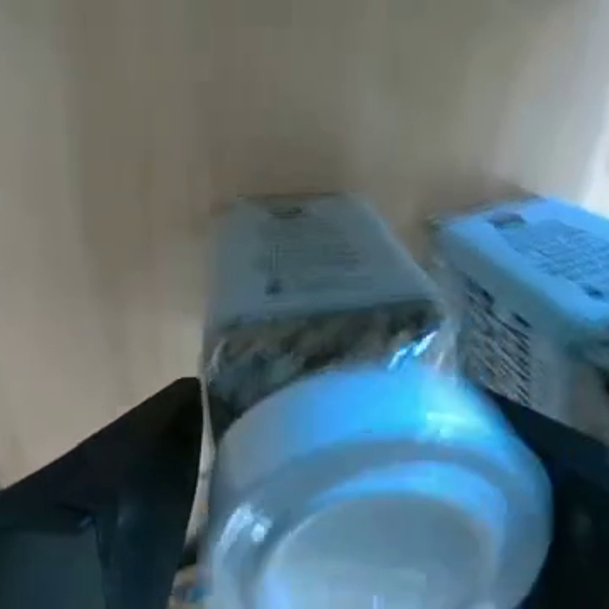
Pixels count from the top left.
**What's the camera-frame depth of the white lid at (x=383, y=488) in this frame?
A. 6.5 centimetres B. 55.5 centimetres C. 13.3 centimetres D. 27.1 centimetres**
A

